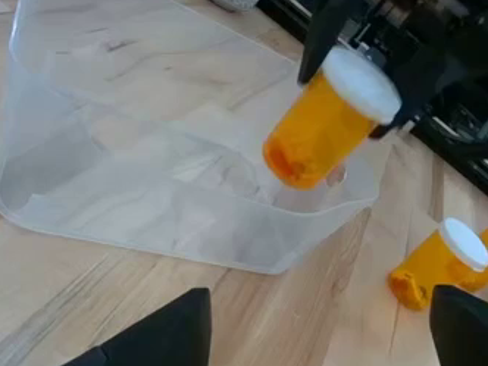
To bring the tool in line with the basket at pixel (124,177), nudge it left.
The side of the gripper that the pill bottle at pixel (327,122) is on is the right.
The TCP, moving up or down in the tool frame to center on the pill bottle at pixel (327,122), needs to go 23 mm up.
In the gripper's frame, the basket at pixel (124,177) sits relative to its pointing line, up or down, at 3 mm up.
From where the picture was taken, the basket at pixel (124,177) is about 211 mm away.
